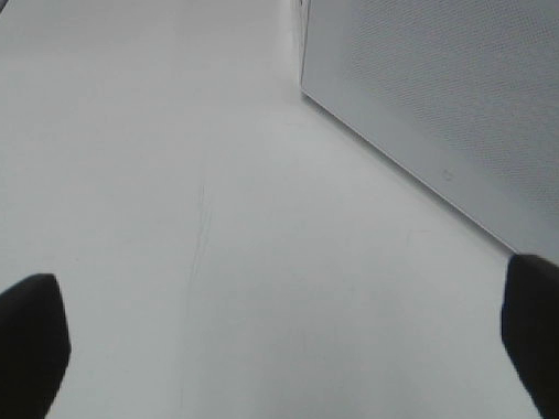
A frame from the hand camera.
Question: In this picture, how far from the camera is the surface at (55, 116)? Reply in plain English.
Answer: The surface at (55, 116) sits about 526 mm away.

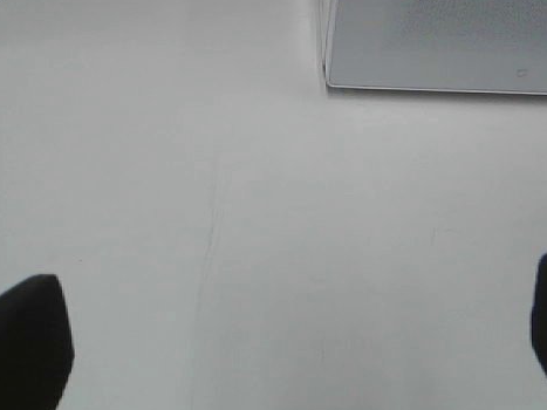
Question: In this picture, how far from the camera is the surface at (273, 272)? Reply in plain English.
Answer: The surface at (273, 272) sits about 422 mm away.

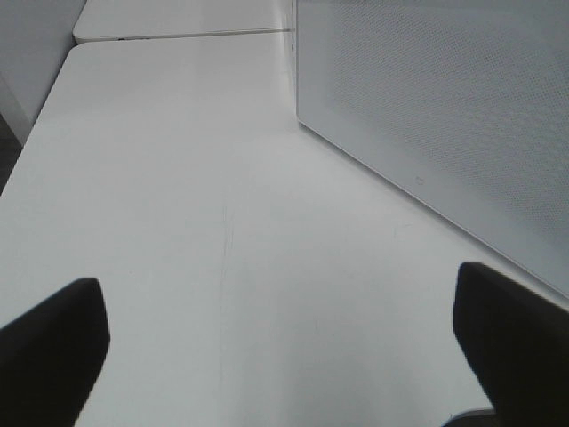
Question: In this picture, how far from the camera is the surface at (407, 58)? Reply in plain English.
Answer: The surface at (407, 58) sits about 371 mm away.

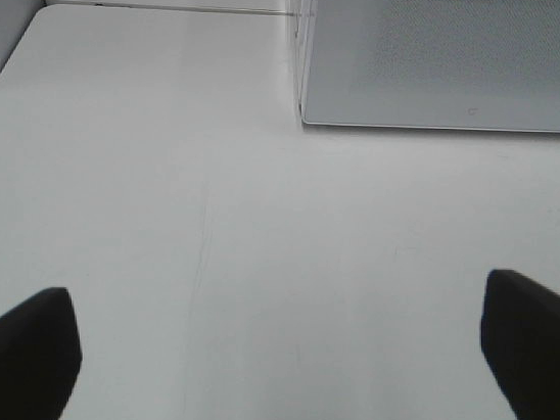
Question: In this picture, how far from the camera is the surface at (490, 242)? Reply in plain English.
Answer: The surface at (490, 242) sits about 455 mm away.

